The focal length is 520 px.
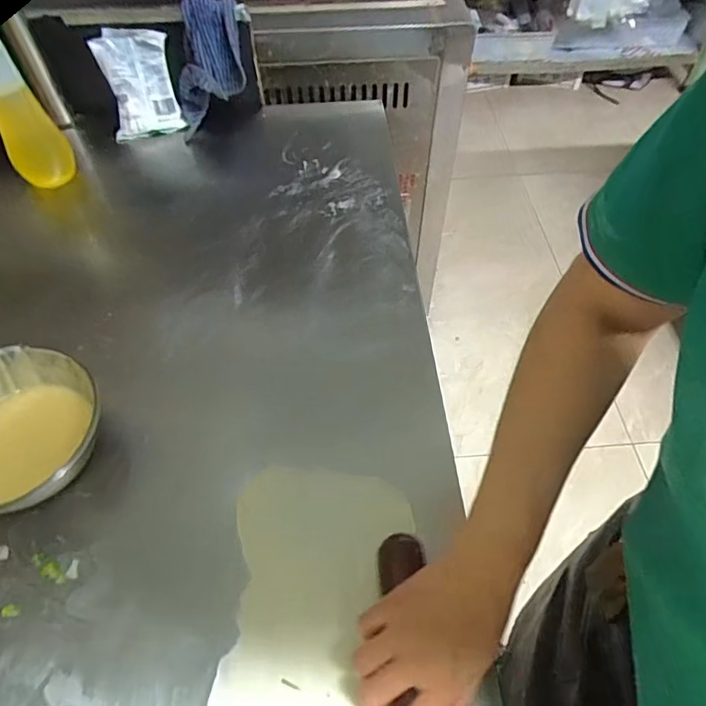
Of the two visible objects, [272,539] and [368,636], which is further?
[272,539]

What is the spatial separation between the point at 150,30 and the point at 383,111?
38.6 centimetres

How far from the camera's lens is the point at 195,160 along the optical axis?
87.4cm

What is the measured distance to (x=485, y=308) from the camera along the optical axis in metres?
1.721

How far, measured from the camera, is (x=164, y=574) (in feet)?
1.509

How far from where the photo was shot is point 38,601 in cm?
43.7

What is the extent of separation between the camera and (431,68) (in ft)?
3.045

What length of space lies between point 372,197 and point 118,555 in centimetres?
54.1

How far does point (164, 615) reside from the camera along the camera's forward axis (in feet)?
1.427

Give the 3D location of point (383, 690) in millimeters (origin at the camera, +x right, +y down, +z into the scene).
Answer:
(21, 235, 362)

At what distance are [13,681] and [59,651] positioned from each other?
0.037m

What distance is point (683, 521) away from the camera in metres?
0.250

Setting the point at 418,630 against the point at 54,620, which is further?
the point at 54,620

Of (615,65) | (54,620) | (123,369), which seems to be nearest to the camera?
(54,620)

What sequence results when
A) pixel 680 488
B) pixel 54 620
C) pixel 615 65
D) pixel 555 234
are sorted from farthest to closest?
pixel 615 65 → pixel 555 234 → pixel 54 620 → pixel 680 488

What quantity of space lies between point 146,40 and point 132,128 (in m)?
0.127

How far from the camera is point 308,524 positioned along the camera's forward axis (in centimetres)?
47.1

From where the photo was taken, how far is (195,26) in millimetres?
742

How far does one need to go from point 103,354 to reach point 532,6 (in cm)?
231.0

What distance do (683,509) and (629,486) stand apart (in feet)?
1.988

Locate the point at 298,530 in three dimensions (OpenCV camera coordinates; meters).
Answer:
(-0.050, 0.160, 0.470)

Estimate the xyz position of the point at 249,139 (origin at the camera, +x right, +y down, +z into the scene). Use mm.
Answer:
(-171, -354, 860)
